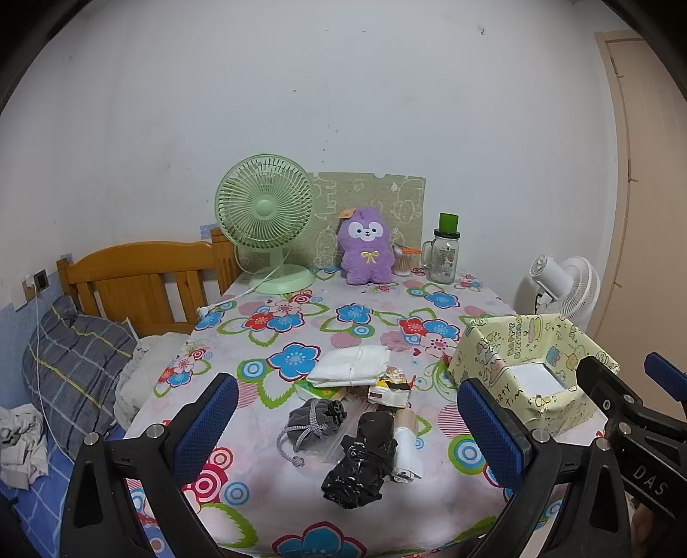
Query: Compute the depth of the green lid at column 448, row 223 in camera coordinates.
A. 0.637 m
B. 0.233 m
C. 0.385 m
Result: A.
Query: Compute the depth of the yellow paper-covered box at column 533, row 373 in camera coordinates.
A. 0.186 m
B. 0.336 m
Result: B.
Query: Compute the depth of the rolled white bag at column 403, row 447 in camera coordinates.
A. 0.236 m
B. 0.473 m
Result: A.
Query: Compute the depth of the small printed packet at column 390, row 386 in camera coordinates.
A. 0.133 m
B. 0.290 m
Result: B.
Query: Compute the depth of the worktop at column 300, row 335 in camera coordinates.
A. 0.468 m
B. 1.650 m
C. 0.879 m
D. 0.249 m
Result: A.
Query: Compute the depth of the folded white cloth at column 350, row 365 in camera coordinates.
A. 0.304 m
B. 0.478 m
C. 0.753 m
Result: A.
